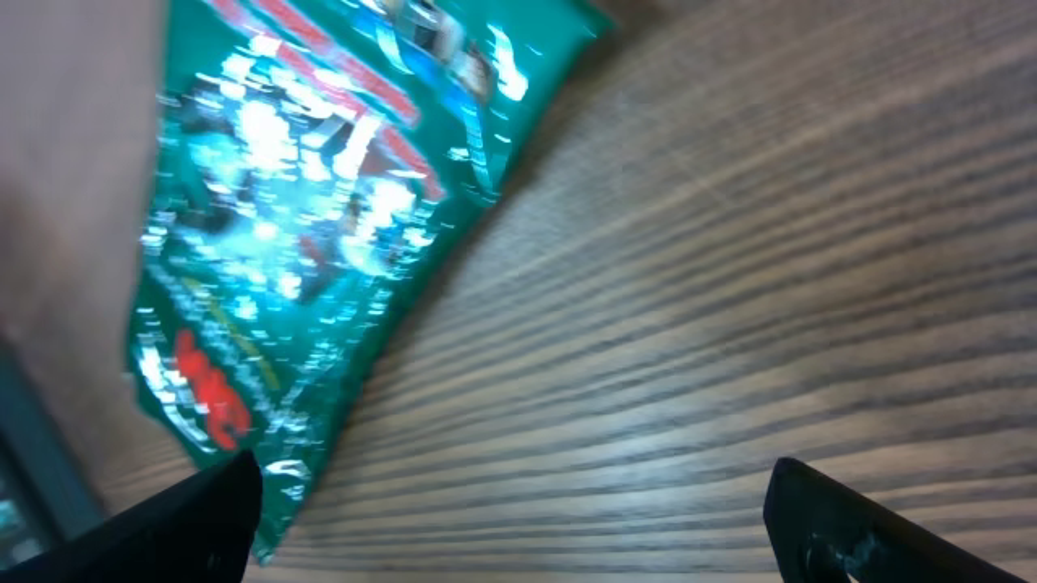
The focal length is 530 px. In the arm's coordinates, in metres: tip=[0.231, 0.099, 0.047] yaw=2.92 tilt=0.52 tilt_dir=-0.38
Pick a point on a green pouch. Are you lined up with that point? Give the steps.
Green pouch: pixel (354, 106)
Where the gripper would land: (621, 352)
Offset right in the image: about -0.078 m
Offset up in the image: about 0.063 m
Image right, in the arm's axes = (cos(yaw), sin(yaw)) = (cos(2.92), sin(2.92)) = (-0.976, 0.220)
Image up, in the arm's axes = (-sin(yaw), cos(yaw)) = (-0.220, -0.976)
Move = offset right * image right + offset up * image up = -0.078 * (-0.976, 0.220) + 0.063 * (-0.220, -0.976) = (0.062, -0.079) m
New position = tip + move = (0.231, 0.099) + (0.062, -0.079) = (0.293, 0.020) m
Distance to move = sqrt(0.062^2 + (-0.079)^2) = 0.100 m
Lined up (within 0.02 m)? 0.100 >= 0.02, so no
